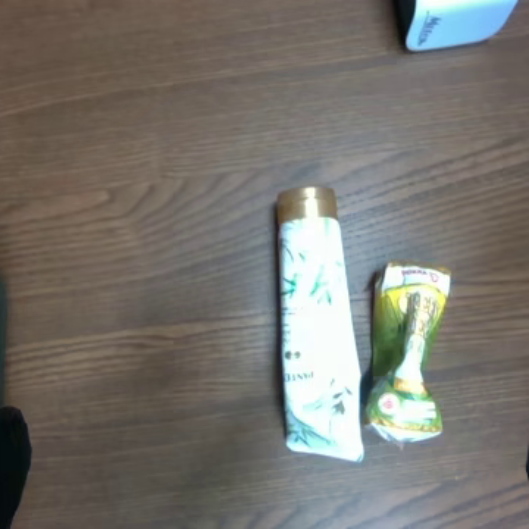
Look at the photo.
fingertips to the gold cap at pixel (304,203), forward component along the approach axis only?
The gold cap at pixel (304,203) is 28.9 centimeters ahead.

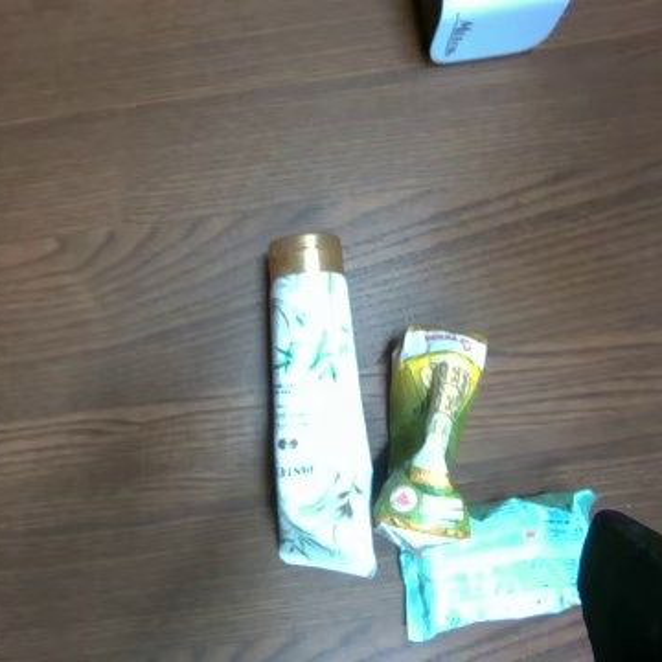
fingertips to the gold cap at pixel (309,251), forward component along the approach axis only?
The gold cap at pixel (309,251) is 29.0 centimeters ahead.

